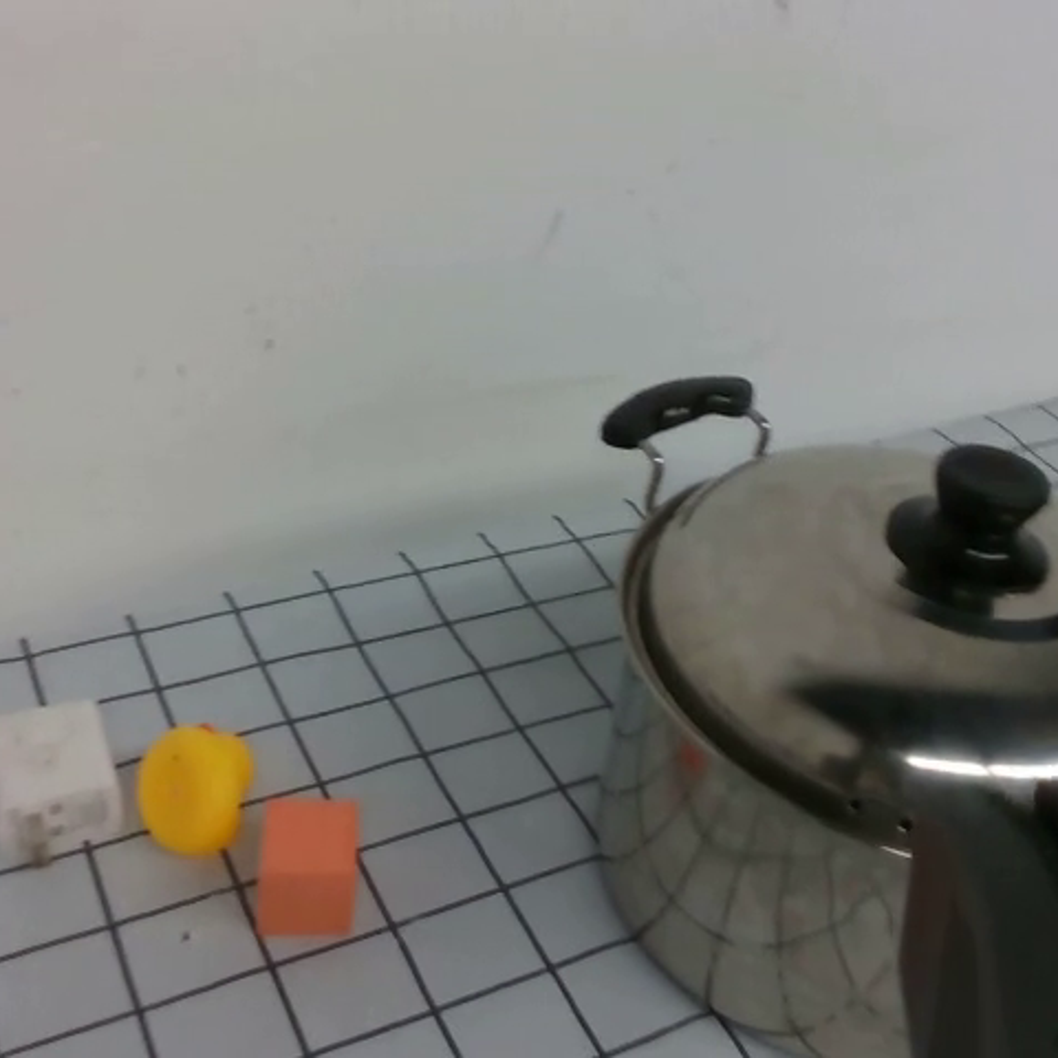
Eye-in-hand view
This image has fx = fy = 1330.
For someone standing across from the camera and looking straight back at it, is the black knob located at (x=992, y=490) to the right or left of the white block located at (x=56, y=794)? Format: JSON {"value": "left"}
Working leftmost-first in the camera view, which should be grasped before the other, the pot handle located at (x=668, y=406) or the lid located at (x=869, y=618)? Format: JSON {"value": "the pot handle"}
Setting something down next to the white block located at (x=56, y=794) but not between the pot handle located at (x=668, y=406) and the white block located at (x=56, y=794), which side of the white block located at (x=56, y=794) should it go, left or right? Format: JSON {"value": "left"}
